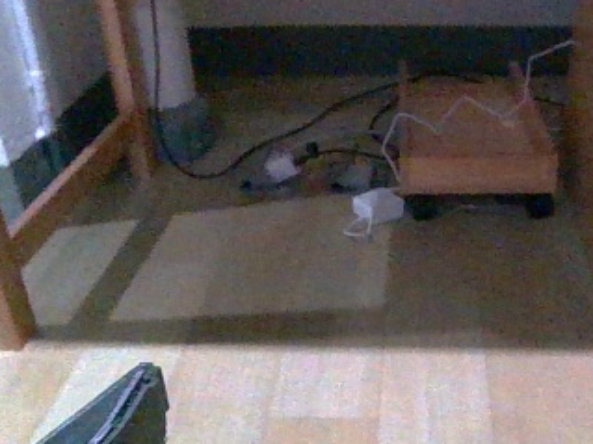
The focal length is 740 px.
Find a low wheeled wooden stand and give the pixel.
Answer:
(478,143)

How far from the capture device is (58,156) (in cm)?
132.4

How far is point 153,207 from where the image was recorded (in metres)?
1.301

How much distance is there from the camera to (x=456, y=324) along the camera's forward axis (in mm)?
960

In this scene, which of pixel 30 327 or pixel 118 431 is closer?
pixel 118 431

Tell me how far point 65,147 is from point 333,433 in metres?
0.768

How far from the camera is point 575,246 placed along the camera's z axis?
1090 millimetres

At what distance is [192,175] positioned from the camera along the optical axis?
139.6 cm

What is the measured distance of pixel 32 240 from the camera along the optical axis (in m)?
1.010

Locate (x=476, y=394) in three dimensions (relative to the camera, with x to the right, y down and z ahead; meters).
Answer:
(0.210, 0.203, 0.845)

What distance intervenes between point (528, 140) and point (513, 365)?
48.9 cm

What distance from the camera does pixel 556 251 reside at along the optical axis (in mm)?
1085

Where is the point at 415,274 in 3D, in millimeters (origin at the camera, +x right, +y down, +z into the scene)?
(173, 76, 1064)

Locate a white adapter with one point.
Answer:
(376, 205)

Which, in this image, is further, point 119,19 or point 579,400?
point 119,19

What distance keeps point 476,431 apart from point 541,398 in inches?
3.76

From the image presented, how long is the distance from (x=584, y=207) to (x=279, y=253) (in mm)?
462

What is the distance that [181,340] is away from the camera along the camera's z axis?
0.985 meters
